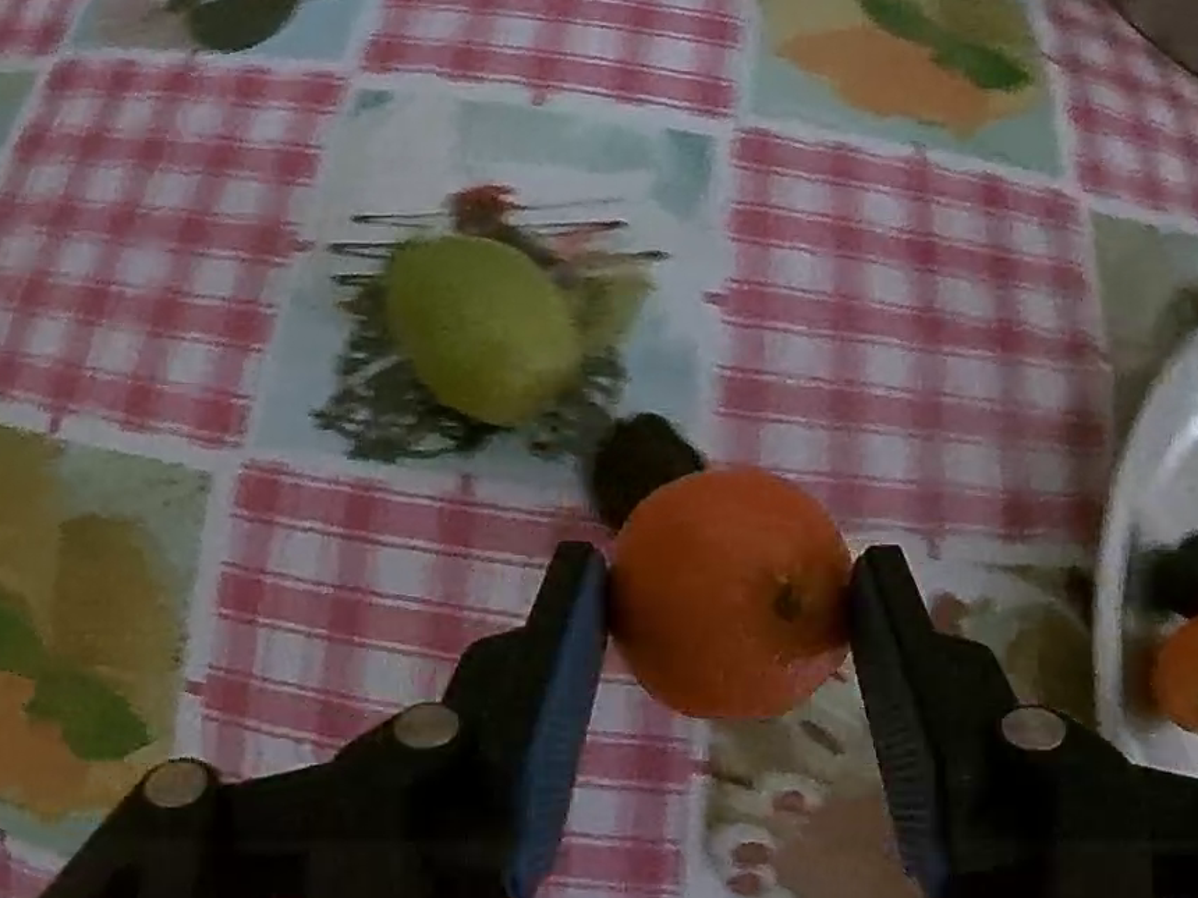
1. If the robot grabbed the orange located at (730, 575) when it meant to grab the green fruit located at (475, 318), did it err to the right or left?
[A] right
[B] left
[A]
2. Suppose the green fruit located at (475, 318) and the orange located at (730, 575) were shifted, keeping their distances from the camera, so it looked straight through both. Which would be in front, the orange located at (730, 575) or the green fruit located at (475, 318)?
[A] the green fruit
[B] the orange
[B]
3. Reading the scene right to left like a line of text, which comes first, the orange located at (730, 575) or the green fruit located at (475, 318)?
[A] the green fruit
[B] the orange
[B]
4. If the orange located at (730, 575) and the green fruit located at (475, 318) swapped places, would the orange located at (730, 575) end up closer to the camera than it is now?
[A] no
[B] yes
[A]
